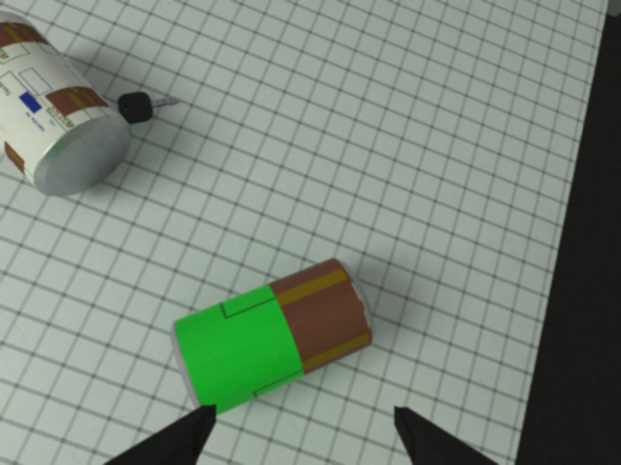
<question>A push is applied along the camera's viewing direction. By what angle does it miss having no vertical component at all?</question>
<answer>approx. 74 degrees</answer>
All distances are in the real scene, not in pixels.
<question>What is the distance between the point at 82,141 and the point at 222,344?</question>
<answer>approx. 156 mm</answer>
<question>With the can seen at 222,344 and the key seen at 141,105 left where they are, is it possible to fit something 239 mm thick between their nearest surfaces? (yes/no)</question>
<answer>no</answer>
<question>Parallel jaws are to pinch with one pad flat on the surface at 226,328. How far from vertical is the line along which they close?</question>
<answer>approx. 25 degrees</answer>
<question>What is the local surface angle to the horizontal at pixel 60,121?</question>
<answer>approx. 4 degrees</answer>
